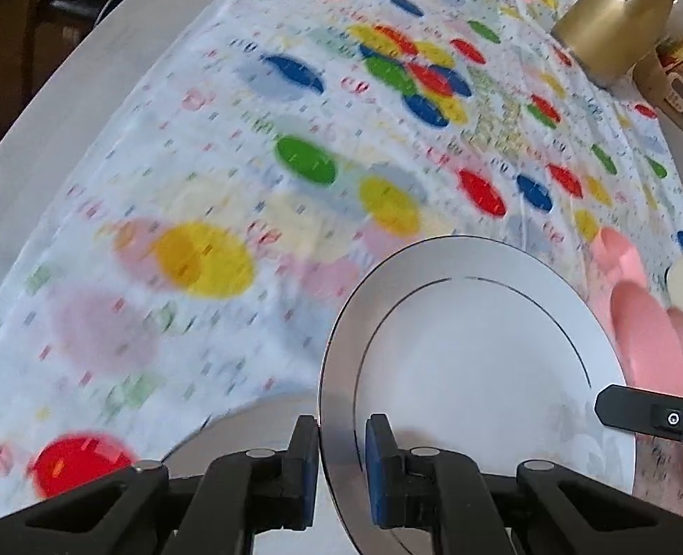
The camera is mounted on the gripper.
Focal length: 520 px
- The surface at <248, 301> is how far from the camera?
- From the lens, the surface at <248, 301> is about 27.4 cm away.
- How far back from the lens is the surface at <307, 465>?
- The z-distance from the camera to the surface at <307, 465> is 10.3 cm.
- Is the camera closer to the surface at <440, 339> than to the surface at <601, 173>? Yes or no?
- yes
